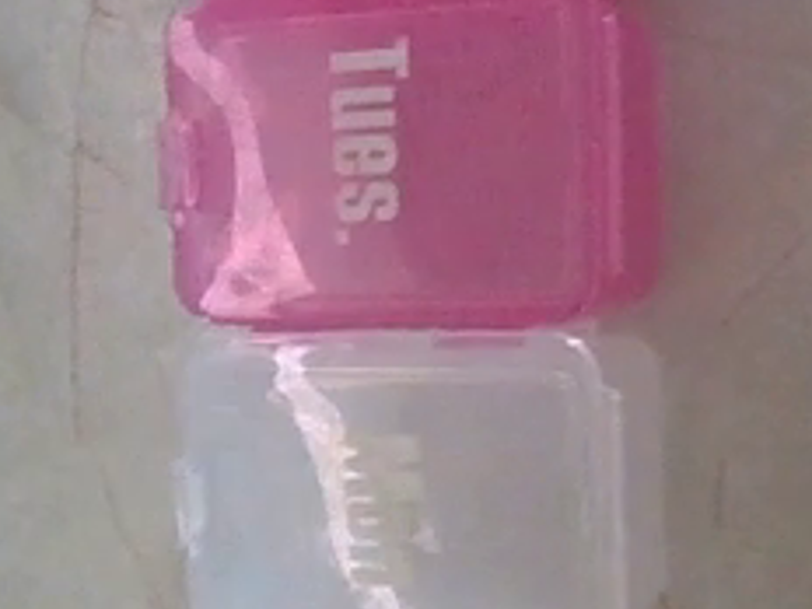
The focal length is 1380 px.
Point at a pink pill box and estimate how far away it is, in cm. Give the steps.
Position in the image: (386, 145)
Edge pixels: (162, 147), (652, 147)
Size in pixels = 652 - 162 = 490 px
Real size: about 4.2 cm
Distance from the camera = focal length * real size / size in pixels = 1380 * 4.2 / 490 = 11.8 cm
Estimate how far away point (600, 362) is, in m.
0.11
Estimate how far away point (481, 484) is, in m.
0.11
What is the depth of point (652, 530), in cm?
12.2
